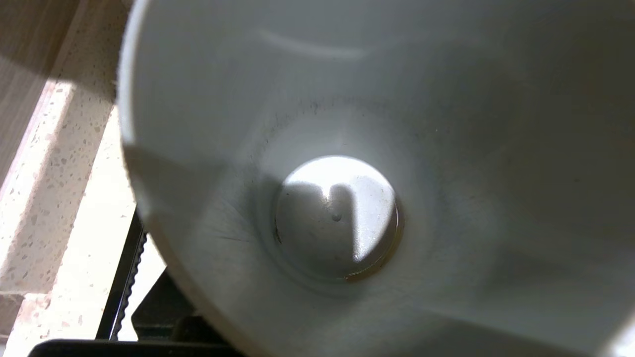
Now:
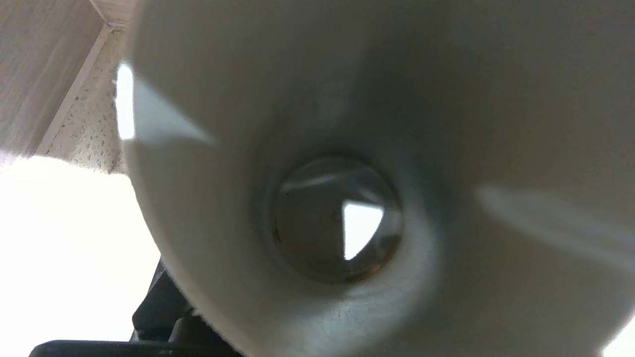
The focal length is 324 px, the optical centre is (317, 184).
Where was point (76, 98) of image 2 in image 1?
[77, 33]
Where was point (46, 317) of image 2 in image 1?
[75, 216]
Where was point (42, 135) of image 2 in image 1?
[53, 62]
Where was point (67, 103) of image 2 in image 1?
[70, 38]
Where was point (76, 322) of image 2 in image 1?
[99, 219]
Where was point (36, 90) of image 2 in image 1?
[43, 22]
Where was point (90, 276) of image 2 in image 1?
[106, 184]
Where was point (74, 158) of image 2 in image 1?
[82, 85]
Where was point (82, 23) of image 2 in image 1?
out of view
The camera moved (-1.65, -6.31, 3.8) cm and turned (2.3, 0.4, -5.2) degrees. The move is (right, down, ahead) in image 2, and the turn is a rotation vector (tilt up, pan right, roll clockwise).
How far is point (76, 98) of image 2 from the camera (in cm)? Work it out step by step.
Match in image 1: (77, 33)
Lens distortion: small
Corrected for the turn = (77, 33) rotated by (-2.3, -0.4, 5.2) degrees = (92, 27)
Parallax in y = 27 − 98 = -71 px
Pixels from centre = 27 − 184 = -157 px
Depth = (focal length × move down − pixels from centre × move ahead) / parallax = (324 × (-6.31) − (-157) × 3.8) / (-71) = (-2044.44 − (-596.6)) / (-71) = -1447.84 / (-71) = 20.4 cm
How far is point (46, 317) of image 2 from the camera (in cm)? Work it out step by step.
Match in image 1: (75, 216)
Lens distortion: small
Corrected for the turn = (75, 216) rotated by (-2.3, -0.4, 5.2) degrees = (68, 207)
Parallax in y = 207 − 317 = -110 px
Pixels from centre = 207 − 184 = 23 px
Depth = (focal length × move down − pixels from centre × move ahead) / parallax = (324 × (-6.31) − 23 × 3.8) / (-110) = (-2044.44 − 87.4) / (-110) = -2131.84 / (-110) = 19.4 cm
